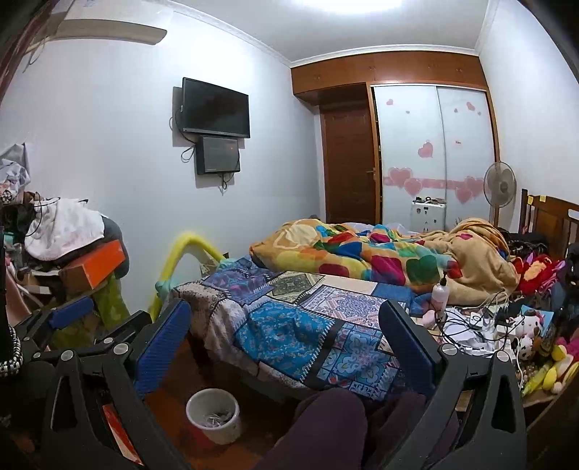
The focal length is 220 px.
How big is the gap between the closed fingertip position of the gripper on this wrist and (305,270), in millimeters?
880

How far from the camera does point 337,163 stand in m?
3.127

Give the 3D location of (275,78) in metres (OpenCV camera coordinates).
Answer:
(-0.082, -1.933, 2.180)

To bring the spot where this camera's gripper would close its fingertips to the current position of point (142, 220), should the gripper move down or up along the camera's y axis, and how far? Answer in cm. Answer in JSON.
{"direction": "up", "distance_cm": 15.6}

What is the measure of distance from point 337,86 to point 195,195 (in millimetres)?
2166

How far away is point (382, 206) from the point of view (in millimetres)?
2383

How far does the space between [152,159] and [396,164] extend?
7.695ft

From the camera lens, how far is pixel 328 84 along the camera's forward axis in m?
2.252

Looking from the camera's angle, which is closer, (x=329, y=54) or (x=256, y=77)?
(x=256, y=77)

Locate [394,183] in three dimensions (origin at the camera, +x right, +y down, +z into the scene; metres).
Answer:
(1.256, -0.629, 2.239)

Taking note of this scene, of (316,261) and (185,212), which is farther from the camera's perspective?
(185,212)

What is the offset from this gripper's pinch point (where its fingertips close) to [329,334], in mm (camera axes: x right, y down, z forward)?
(127, 222, 432)

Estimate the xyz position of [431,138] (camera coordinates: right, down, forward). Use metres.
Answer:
(1.633, -1.109, 1.864)

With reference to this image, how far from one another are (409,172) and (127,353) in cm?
263.7

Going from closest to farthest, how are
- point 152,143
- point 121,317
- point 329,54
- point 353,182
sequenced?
point 121,317 < point 152,143 < point 329,54 < point 353,182

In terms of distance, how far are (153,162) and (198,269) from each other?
849 mm

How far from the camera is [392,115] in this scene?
2017 mm

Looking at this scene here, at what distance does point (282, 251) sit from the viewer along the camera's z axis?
1119 millimetres

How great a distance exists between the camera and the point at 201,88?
1288 millimetres

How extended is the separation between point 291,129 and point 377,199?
1359 millimetres

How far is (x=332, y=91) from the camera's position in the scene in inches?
94.31

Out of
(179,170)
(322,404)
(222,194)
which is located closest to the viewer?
(322,404)

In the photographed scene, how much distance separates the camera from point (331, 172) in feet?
10.565

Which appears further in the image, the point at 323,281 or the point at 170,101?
the point at 170,101

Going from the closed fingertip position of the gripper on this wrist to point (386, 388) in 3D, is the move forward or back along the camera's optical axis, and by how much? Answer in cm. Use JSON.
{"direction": "forward", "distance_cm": 28.8}

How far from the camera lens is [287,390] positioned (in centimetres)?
53.1

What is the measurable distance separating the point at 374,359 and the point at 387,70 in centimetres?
282.0
